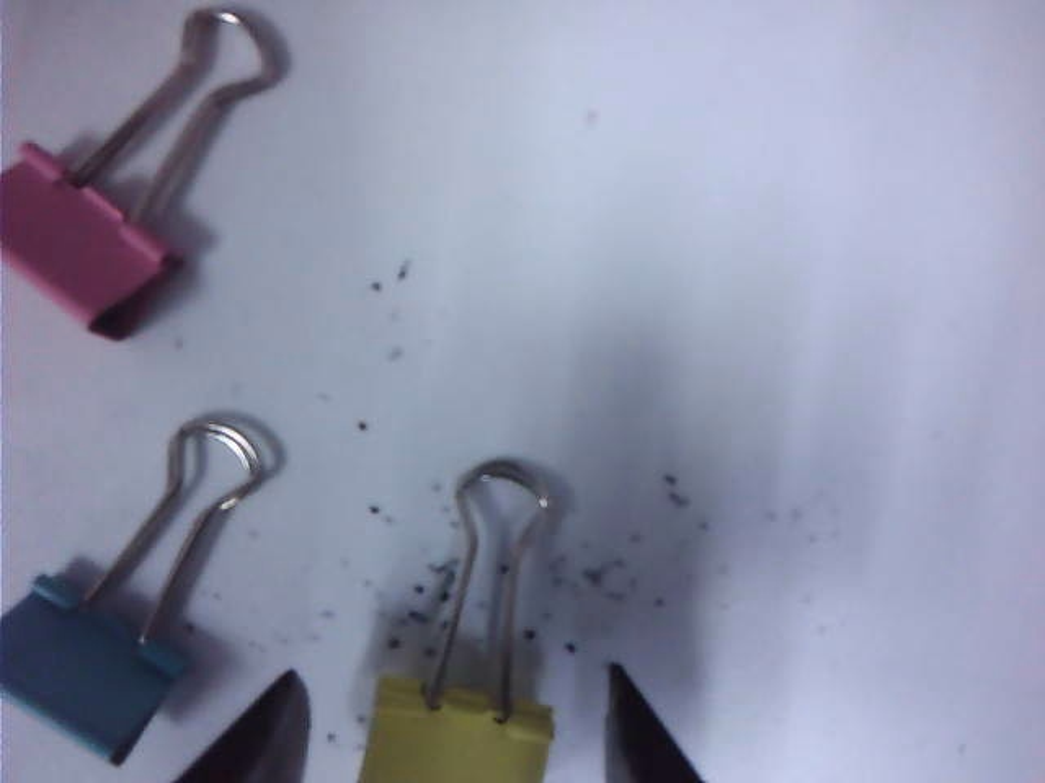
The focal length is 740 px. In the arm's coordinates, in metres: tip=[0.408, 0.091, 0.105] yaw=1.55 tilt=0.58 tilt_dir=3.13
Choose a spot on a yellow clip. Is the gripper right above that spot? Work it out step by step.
Yellow clip: at (461, 725)
Going straight down, the gripper lands at: (475, 635)
Gap right in the image ≈ -0.001 m
Gap up in the image ≈ -0.010 m
Image right, in the arm's axes = (cos(yaw), sin(yaw)) = (cos(1.55), sin(1.55)) = (0.021, 1.000)
Image up, in the arm's axes = (-sin(yaw), cos(yaw)) = (-1.000, 0.021)
Move = gap right × image right + gap up × image up = -0.001 × (0.021, 1.000) + (-0.010) × (-1.000, 0.021) = (0.010, -0.001) m
Target = tip + move = (0.408, 0.091) + (0.010, -0.001) = (0.418, 0.090) m
Distance to move = √(0.010² + (-0.001)²) = 0.010 m
Lined up (within 0.02 m)? 0.010 < 0.02, so yes
